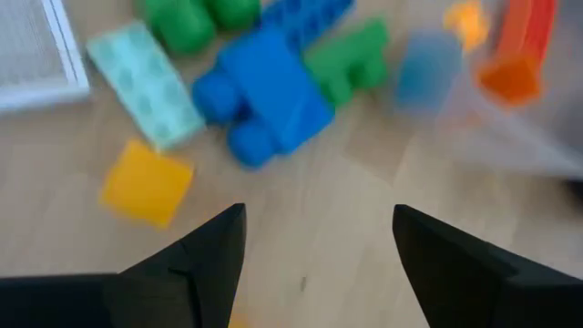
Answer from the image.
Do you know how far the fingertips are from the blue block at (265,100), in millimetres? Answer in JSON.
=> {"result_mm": 70}
